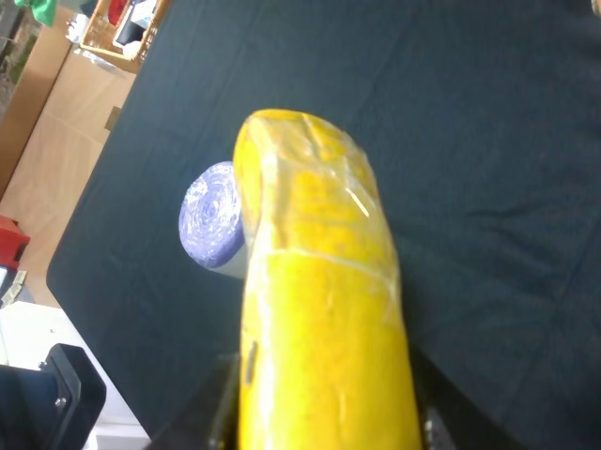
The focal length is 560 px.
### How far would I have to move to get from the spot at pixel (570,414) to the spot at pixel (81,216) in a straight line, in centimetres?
64.1 centimetres

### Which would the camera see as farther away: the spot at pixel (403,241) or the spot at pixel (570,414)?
the spot at pixel (403,241)

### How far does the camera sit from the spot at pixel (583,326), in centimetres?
28.5 centimetres

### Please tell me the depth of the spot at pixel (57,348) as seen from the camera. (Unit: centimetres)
56.7 centimetres

